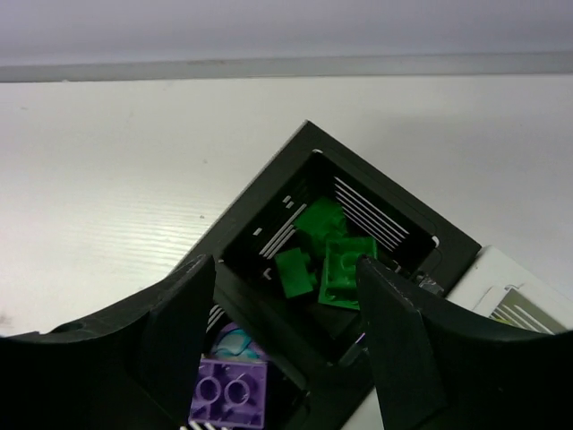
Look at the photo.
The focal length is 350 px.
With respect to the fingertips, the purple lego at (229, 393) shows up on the left side of the frame.
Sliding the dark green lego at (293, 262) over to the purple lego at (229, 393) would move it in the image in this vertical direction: down.
